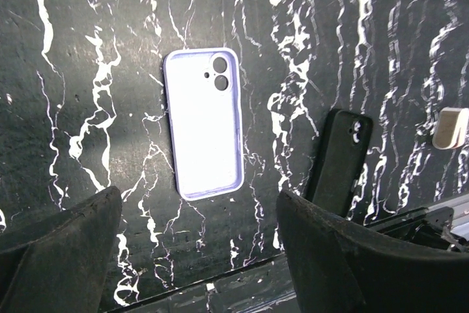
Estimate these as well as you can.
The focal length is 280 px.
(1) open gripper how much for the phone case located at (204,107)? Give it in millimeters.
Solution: 76
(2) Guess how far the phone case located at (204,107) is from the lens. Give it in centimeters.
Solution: 29.0
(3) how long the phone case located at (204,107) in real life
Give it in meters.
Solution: 0.154
